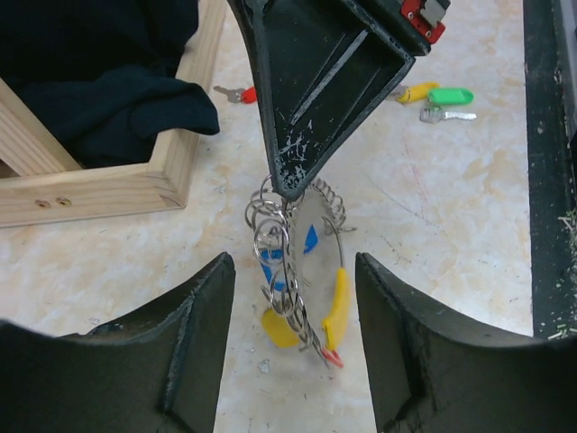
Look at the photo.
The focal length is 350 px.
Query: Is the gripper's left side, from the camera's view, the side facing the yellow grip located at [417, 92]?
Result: No.
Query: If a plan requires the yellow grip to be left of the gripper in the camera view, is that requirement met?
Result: No.
